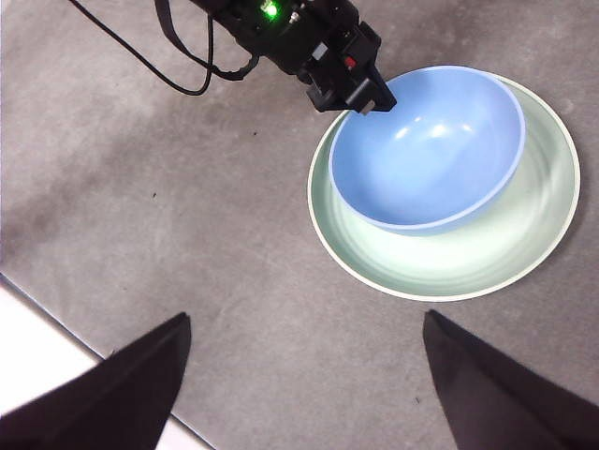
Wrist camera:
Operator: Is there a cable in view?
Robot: Yes, a black cable is visible at the top left.
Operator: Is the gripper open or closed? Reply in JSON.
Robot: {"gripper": "open"}
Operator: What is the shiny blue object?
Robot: It is a bowl.
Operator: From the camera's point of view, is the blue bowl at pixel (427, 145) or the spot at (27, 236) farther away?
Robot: the spot at (27, 236)
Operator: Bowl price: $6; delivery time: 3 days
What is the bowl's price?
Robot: $6
